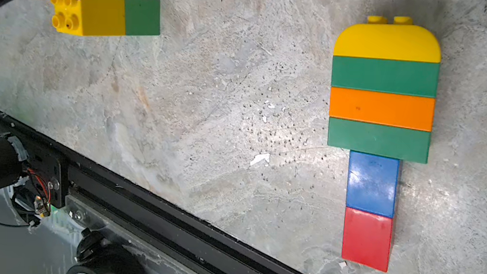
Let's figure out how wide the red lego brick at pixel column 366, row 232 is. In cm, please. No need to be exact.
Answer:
about 3 cm
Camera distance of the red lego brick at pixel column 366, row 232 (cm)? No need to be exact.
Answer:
about 23 cm
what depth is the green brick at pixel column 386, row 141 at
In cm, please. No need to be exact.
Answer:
about 21 cm
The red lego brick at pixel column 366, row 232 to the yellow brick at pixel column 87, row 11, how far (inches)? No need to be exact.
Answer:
about 10 in
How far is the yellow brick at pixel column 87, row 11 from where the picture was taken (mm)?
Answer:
about 250 mm
